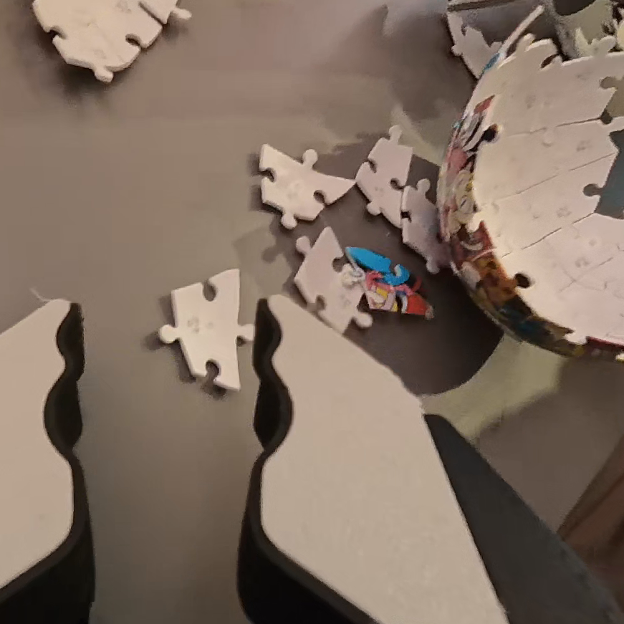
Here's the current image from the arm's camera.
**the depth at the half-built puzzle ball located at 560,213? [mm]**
Somewhere near 292 millimeters.

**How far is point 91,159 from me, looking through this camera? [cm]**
Depth: 17.3 centimeters.

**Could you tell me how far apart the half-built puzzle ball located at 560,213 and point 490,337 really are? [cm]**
Estimated: 6.7 centimeters.

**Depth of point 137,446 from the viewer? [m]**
The camera is 0.156 meters from point 137,446.

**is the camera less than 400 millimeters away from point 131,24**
yes

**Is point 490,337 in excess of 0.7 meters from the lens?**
no

